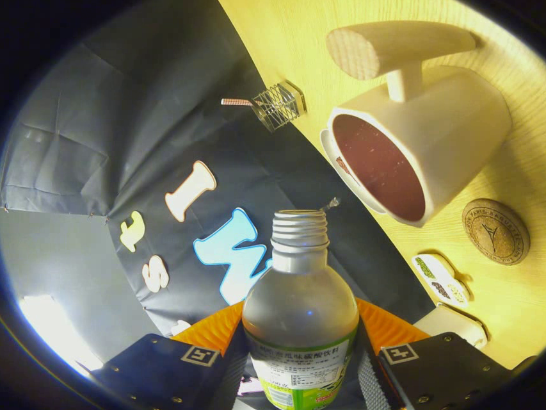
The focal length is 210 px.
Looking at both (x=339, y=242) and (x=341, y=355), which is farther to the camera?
(x=339, y=242)

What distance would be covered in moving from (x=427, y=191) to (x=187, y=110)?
3.312ft

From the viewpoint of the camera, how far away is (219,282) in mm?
741

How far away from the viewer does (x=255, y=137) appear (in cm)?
79.3

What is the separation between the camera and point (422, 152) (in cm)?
6.4

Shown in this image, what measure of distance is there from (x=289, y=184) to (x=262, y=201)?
0.116 meters

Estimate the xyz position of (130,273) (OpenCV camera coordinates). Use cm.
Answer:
(-89.1, 45.2, 99.5)

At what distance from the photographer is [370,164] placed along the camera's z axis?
5.29 inches

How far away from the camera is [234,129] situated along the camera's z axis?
0.840 meters

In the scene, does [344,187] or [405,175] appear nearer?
[405,175]

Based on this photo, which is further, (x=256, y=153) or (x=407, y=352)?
(x=256, y=153)

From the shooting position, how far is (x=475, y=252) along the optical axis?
183 mm

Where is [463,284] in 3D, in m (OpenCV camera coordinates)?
(0.325, 0.157, 0.224)

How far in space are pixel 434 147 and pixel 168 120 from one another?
1047 millimetres

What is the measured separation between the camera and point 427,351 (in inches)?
1.83

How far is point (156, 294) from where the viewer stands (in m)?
0.881

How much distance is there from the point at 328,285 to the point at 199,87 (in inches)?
38.14
